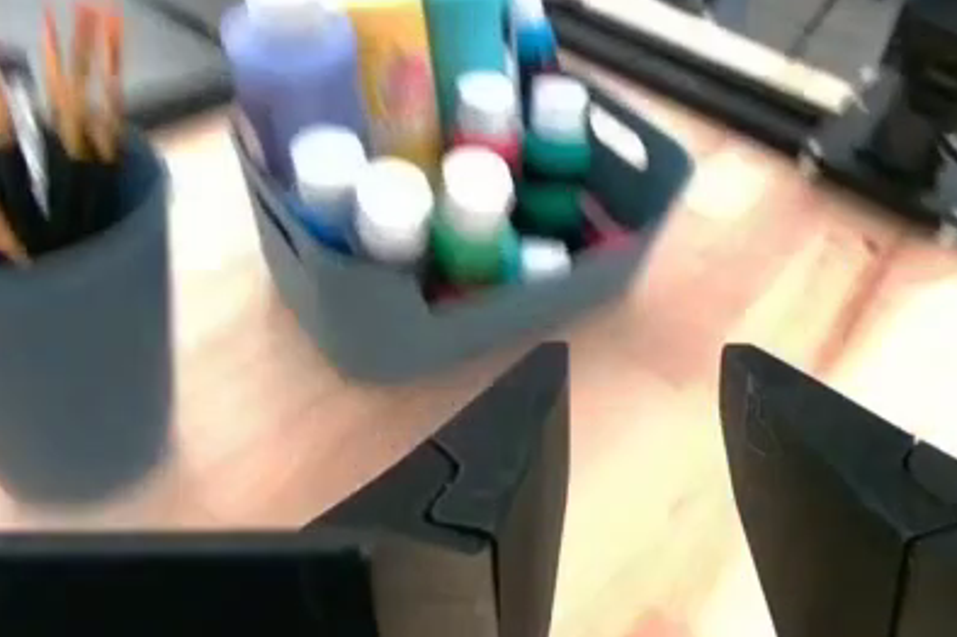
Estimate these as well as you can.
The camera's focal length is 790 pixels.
[request] Is it true or false that the dark grey cup @ (25, 300) lies on the side of the grey plastic caddy @ (431, 309) opposite the right? Format: JSON
[reply] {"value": "true"}
[request] In a nearest-first ordering of the grey plastic caddy @ (431, 309) and the dark grey cup @ (25, 300) by distance from the camera, would placing the dark grey cup @ (25, 300) first be correct or wrong? Format: JSON
[reply] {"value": "correct"}
[request] If the gripper closed right now aiming at the grey plastic caddy @ (431, 309), on which side of the grey plastic caddy @ (431, 309), from the camera's view, would the gripper close, right or left? Format: JSON
[reply] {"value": "right"}
[request] Sorting items by how far they are from the camera, farthest first, does the dark grey cup @ (25, 300) come after the grey plastic caddy @ (431, 309)? Format: JSON
[reply] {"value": "yes"}
